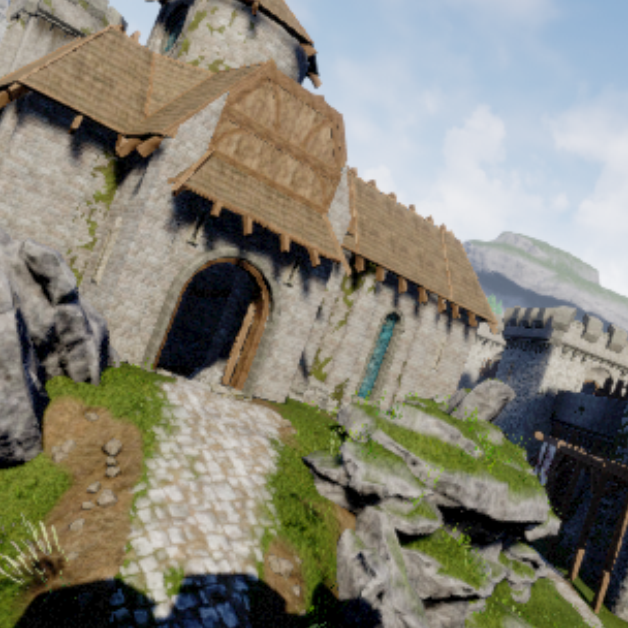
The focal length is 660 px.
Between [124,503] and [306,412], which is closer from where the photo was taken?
[124,503]

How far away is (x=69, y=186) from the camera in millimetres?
19085

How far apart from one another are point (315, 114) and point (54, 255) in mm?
9304

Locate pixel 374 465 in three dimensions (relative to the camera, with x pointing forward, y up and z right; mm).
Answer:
(15654, -3605, 1478)

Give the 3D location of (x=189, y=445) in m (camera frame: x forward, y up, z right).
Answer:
(14.70, -2.88, -2.71)

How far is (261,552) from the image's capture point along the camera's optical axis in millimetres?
12464

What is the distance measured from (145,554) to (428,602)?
7694 millimetres

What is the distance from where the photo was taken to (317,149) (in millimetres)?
20201

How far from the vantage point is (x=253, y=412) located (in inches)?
712

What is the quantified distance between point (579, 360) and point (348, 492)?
46.5 meters

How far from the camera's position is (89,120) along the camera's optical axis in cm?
1908

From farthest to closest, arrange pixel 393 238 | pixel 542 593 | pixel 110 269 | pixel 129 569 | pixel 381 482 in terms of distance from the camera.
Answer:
pixel 393 238, pixel 542 593, pixel 110 269, pixel 381 482, pixel 129 569

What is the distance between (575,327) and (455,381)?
2985cm

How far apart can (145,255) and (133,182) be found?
2833mm

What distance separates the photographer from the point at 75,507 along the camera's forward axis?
12.4 m

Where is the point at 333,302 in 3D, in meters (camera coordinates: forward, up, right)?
(25.20, 0.44, 0.80)

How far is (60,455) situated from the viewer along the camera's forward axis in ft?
45.3

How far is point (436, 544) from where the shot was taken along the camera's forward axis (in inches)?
641

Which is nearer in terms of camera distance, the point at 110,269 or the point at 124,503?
the point at 124,503

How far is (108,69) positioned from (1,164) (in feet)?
13.7

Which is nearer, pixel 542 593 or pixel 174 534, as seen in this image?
pixel 174 534

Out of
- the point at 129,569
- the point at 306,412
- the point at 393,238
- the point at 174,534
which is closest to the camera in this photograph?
the point at 129,569

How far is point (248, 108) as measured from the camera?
18626 mm
